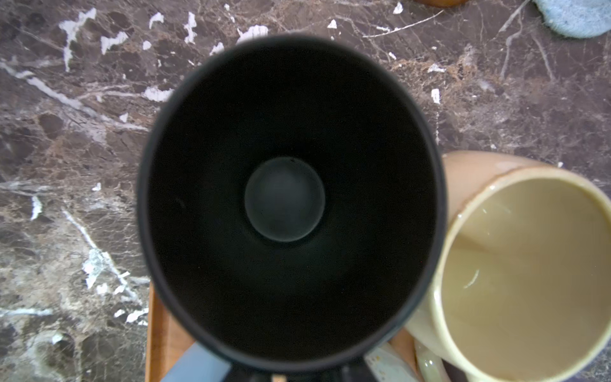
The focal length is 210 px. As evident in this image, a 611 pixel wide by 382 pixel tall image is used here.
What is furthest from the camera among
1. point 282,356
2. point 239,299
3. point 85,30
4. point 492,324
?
point 85,30

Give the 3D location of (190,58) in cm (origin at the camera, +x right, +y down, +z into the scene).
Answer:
(-7.9, -9.1, 15.7)

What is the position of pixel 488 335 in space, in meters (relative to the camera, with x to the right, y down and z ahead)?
(0.093, 0.066, 0.105)

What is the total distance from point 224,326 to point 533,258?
14.8 cm

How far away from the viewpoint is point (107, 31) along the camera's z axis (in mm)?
153

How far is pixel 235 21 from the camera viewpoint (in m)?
0.158

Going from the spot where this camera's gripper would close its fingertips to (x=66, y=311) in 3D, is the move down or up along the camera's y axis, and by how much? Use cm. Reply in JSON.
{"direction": "down", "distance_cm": 3.5}

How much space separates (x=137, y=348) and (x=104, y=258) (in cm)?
7.1

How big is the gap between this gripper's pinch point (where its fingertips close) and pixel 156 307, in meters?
0.123

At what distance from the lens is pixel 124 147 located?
0.520ft

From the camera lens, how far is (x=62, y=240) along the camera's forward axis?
0.160 metres

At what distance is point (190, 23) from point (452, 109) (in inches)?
8.23

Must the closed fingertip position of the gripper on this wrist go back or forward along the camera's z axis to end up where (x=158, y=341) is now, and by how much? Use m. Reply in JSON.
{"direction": "forward", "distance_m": 0.066}

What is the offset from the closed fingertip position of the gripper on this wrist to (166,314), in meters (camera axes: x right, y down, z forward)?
(-0.098, 0.037, 0.068)

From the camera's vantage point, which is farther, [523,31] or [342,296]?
[523,31]

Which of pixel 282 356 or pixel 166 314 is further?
pixel 166 314

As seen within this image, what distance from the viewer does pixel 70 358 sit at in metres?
0.165

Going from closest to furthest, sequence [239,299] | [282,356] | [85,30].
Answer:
[282,356] → [239,299] → [85,30]

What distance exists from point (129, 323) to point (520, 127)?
34.5 centimetres

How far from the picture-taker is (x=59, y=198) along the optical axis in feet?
0.519

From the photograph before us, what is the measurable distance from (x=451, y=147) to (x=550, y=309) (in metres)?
0.111

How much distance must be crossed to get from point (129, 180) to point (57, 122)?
0.062 metres

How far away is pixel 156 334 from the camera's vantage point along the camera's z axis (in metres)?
0.158

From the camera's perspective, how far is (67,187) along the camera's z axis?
158 millimetres

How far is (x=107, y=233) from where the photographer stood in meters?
0.161

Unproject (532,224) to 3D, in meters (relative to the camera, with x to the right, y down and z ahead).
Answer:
(0.115, 0.016, 0.104)
